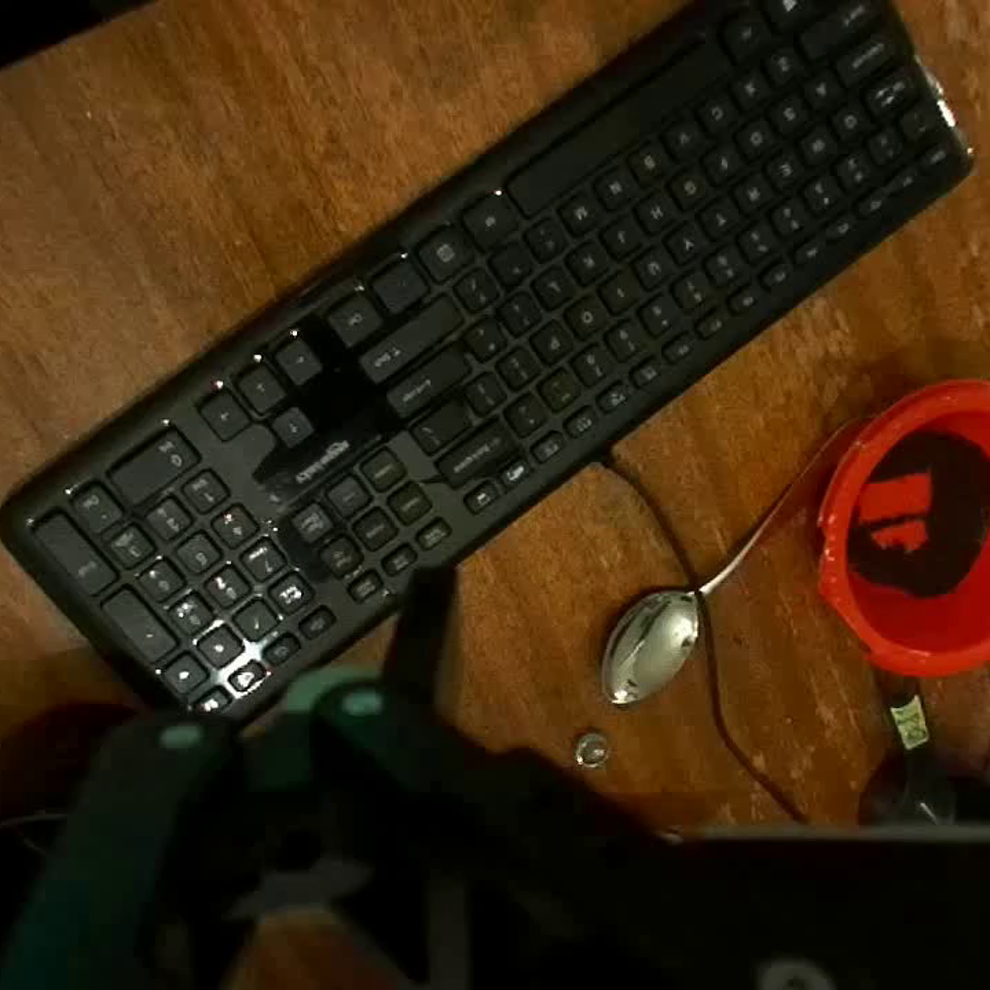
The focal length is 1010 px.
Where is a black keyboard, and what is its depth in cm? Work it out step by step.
Location: (367, 431)
Endpoints: (404, 214), (583, 464)
Span in pixels = sqrt((583 - 404)**2 + (464 - 214)**2) = 307 px
Physical span ~ 13.5 cm
Distance = focal length * physical span / span in pixels = 1010 * 13.5 / 307 = 44.4 cm
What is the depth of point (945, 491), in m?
0.540
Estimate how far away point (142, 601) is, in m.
0.424
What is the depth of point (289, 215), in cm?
42.6
